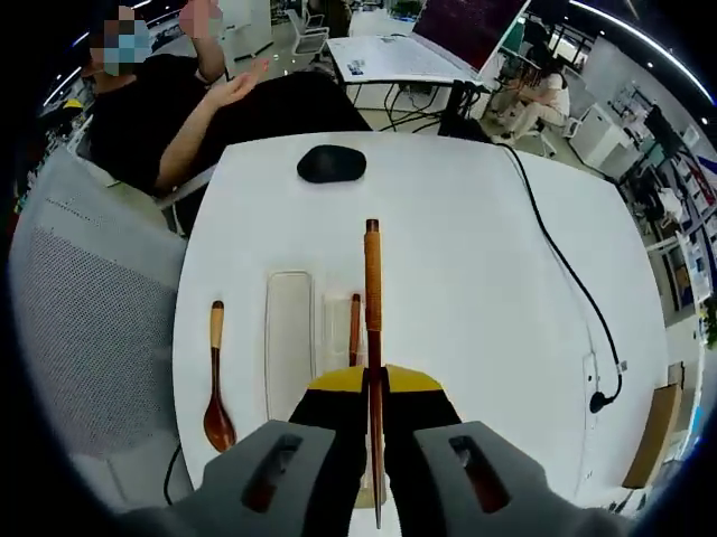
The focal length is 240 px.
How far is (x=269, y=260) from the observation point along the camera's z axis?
26.5 centimetres

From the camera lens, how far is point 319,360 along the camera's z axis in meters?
0.22

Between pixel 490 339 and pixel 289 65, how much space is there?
3.15 m

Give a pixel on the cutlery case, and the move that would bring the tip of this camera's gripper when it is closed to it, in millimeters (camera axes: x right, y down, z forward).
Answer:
[341,330], offset (-42, 16, 109)

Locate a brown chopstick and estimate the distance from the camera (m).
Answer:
[372, 302], 0.123 m

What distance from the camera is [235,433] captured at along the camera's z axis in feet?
0.57

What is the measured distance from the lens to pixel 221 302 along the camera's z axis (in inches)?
9.16

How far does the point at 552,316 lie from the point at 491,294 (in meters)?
0.12

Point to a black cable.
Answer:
(576, 278)

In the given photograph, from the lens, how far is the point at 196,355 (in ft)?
0.68

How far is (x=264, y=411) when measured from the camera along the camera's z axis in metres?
0.19

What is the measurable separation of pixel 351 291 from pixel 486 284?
0.17 m

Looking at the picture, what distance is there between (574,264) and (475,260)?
0.22 metres

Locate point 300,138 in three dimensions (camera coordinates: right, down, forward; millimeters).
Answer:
(-124, -219, 367)

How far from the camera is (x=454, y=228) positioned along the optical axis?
30.6 cm

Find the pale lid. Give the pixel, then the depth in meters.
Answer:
(289,341), 0.227 meters

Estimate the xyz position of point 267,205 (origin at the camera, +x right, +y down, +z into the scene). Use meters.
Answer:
(-0.143, -0.078, 0.300)

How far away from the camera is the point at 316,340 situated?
230 mm

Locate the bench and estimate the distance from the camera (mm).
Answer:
[471, 280], 275 mm

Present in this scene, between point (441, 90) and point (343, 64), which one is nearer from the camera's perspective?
point (343, 64)

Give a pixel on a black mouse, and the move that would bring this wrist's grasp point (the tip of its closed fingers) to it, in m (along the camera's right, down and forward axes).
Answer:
(332, 163), offset (-0.066, -0.193, 0.184)

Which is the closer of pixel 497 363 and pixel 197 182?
pixel 497 363

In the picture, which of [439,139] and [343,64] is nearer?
[343,64]
